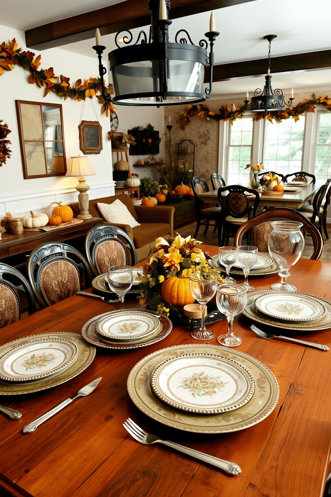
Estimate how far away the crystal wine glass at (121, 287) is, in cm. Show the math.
Opposite edges: (121, 265), (121, 310)
Real size across the line of sight ≈ 16.8 cm
Size in the image = 310 - 265 = 45 px
Focal length ≈ 370 px
Depth = focal length × real size / size in the image = 370 × 16.8 / 45 = 138.1 cm
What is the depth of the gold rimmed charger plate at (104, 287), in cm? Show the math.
Opposite edges: (95, 277), (138, 292)
Real size across the line of sight ≈ 21.7 cm
Size in the image = √((138 - 95)² + (292 - 277)²) = 46 px
Depth = focal length × real size / size in the image = 370 × 21.7 / 46 = 174.5 cm
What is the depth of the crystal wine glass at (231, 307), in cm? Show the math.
Opposite edges: (231, 283), (231, 346)
Real size across the line of sight ≈ 19.6 cm
Size in the image = 346 - 283 = 63 px
Depth = focal length × real size / size in the image = 370 × 19.6 / 63 = 115.1 cm
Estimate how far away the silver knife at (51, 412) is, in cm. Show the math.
Opposite edges: (23, 431), (101, 379)
Real size across the line of sight ≈ 23.1 cm
Size in the image = √((101 - 23)² + (431 - 379)²) = 94 px
Depth = focal length × real size / size in the image = 370 × 23.1 / 94 = 90.9 cm
